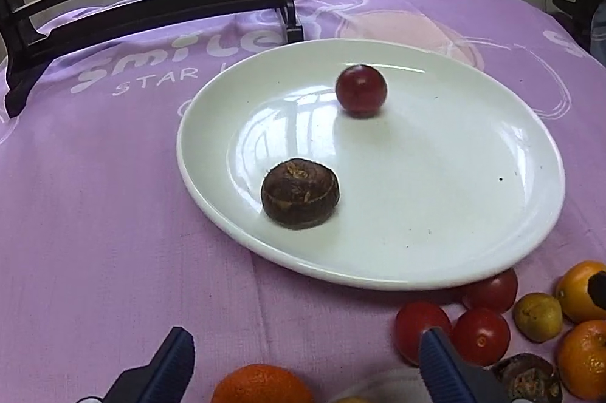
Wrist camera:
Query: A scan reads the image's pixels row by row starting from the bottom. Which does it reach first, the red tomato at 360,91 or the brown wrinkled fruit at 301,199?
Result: the brown wrinkled fruit
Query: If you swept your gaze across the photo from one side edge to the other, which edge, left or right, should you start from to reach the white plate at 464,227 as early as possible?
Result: right
